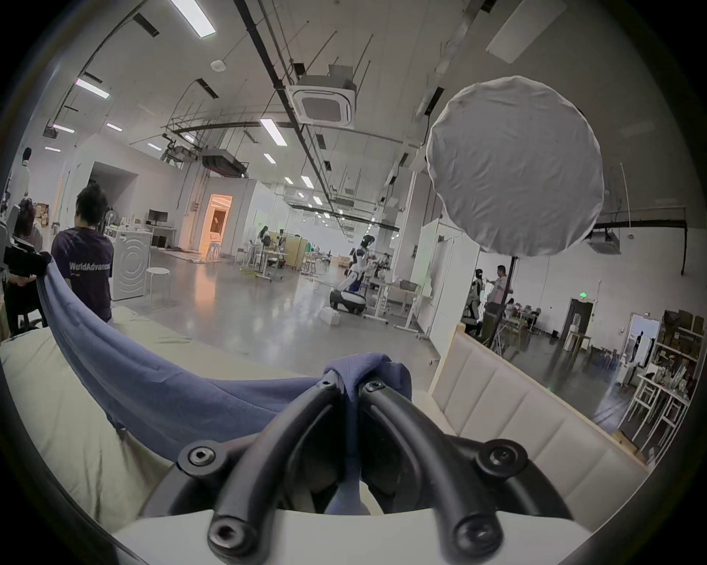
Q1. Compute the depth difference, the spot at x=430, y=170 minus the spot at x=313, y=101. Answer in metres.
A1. -1.42 metres.

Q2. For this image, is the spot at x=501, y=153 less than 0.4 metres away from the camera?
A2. No.

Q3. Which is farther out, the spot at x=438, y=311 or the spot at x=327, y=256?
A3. The spot at x=327, y=256.

